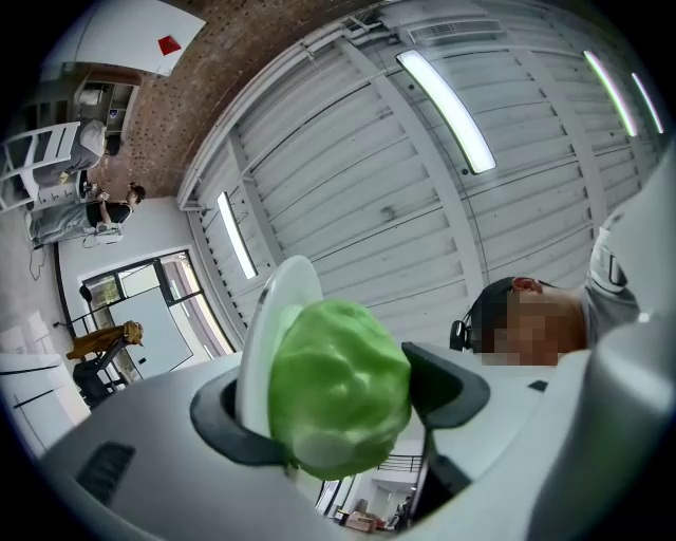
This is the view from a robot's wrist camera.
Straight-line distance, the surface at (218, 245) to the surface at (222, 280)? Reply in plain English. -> The surface at (218, 245) and the surface at (222, 280) are 0.71 metres apart.
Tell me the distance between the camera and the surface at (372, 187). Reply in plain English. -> Looking through the camera, the surface at (372, 187) is about 1.41 metres away.
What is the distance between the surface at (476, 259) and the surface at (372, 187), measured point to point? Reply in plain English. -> The actual distance between the surface at (476, 259) and the surface at (372, 187) is close to 1.13 metres.
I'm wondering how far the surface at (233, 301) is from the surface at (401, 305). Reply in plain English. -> As the crow flies, the surface at (401, 305) to the surface at (233, 301) is 3.02 metres.
